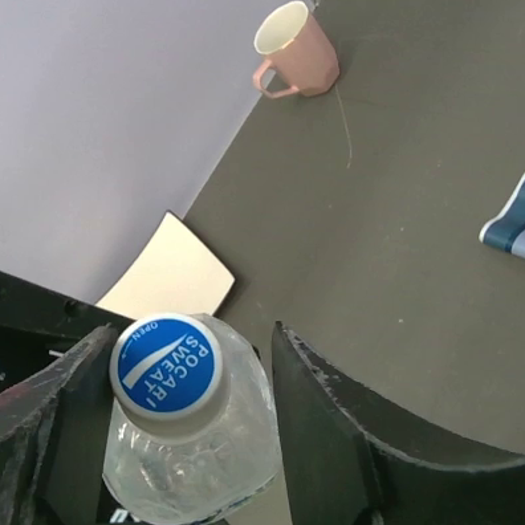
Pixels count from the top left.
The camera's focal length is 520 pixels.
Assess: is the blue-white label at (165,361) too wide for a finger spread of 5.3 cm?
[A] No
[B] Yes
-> [A] No
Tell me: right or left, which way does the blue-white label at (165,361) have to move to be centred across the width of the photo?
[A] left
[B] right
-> [B] right
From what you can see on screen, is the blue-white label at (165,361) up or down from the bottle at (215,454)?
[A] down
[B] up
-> [B] up
